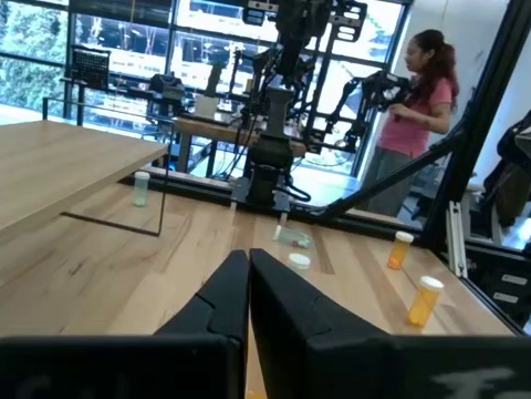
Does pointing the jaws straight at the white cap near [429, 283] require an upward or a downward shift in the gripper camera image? down
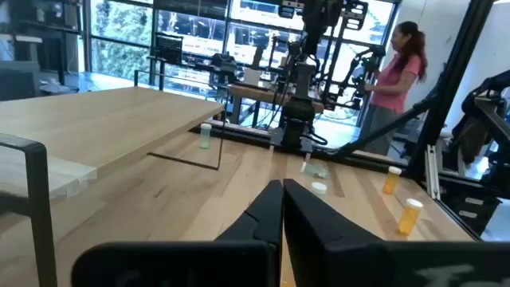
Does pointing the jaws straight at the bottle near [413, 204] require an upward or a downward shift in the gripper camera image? down
